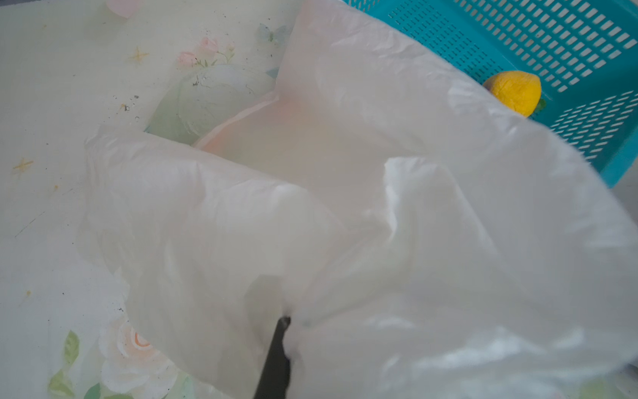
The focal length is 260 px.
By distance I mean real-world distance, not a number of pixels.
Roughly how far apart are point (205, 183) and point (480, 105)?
0.109 metres

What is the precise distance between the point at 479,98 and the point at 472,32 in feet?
1.329

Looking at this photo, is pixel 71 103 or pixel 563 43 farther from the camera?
pixel 563 43

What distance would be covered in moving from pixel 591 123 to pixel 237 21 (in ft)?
1.552

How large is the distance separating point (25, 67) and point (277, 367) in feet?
1.701

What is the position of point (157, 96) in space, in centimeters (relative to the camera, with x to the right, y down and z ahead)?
(-22.5, -13.4, 32.9)

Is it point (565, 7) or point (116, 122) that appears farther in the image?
point (565, 7)

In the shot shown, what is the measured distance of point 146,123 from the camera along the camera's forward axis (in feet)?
1.048

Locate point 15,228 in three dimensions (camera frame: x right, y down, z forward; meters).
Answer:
(-0.367, 0.033, 0.274)

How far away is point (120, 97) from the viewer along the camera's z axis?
12.66 inches

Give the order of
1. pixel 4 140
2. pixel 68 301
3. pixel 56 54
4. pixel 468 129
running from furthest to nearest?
pixel 56 54 > pixel 4 140 > pixel 68 301 > pixel 468 129

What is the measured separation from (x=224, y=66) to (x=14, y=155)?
0.293m

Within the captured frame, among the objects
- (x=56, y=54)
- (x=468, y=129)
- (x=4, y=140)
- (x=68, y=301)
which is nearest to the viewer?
(x=468, y=129)

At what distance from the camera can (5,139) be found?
290 mm

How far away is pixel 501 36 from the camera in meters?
0.396

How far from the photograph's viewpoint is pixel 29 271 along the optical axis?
0.268 metres

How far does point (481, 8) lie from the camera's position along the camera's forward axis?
1.282 feet

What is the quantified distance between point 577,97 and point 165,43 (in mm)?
580

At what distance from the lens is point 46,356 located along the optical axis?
256mm

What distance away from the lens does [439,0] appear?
413mm

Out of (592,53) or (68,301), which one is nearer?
(68,301)

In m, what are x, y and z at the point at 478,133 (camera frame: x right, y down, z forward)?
(0.059, -0.023, 0.101)

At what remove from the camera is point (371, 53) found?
0.121 meters
